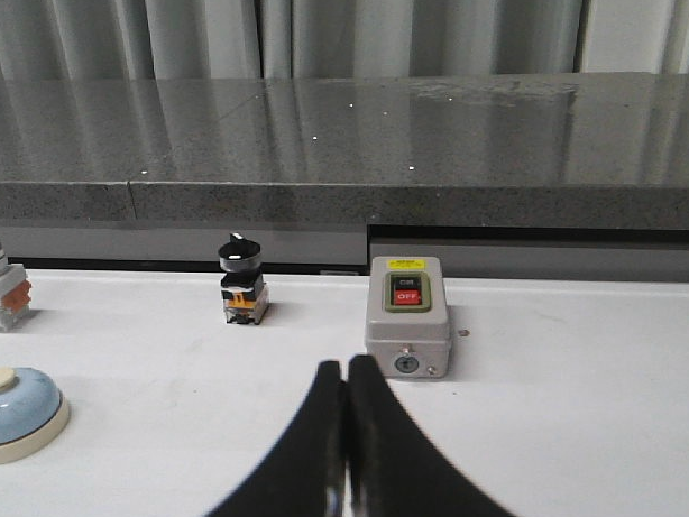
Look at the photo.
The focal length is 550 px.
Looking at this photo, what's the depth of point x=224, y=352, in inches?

It's 17.1 inches away.

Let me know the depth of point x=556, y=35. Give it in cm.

It's 99.5 centimeters away.

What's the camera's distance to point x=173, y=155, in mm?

596 millimeters.

